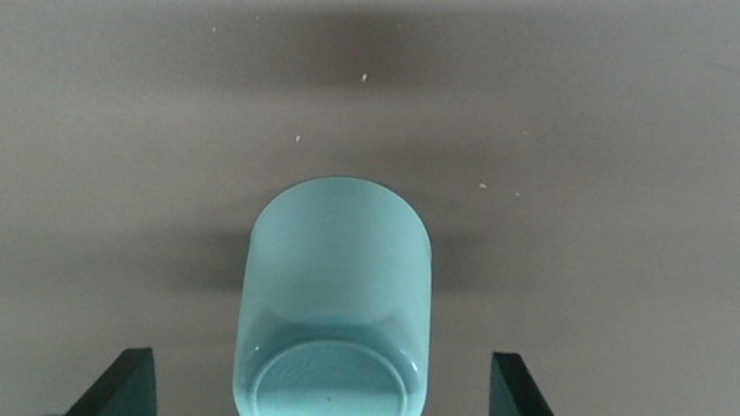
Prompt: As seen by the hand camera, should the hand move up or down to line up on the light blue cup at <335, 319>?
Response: up

